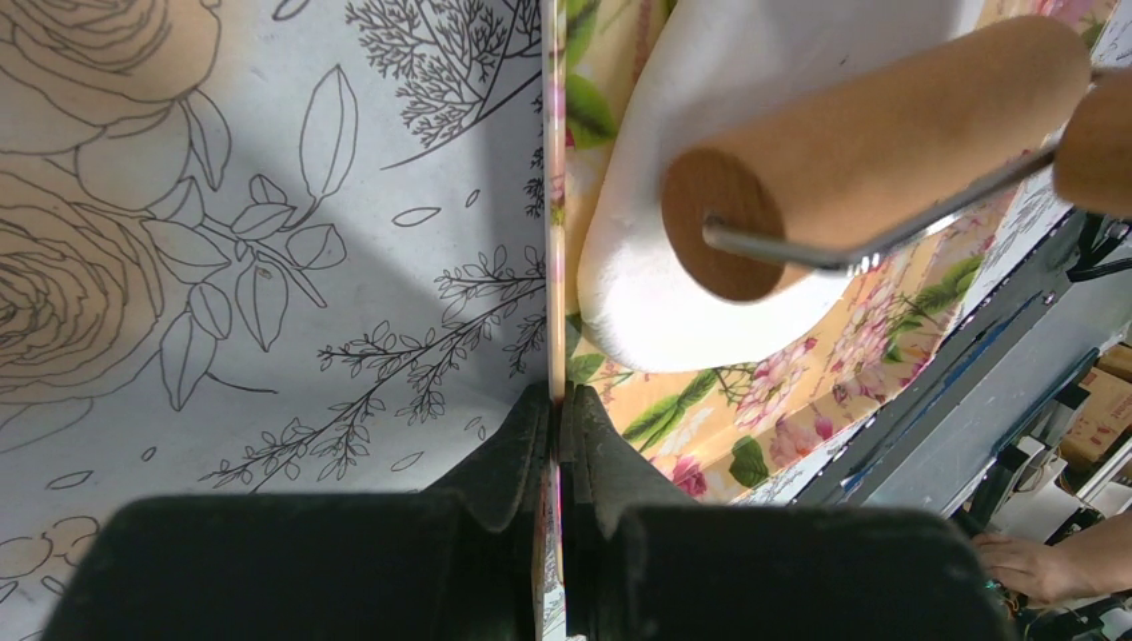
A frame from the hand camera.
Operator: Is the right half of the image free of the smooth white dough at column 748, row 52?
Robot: no
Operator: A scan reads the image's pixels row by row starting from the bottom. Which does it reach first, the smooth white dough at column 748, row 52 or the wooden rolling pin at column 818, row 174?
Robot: the wooden rolling pin
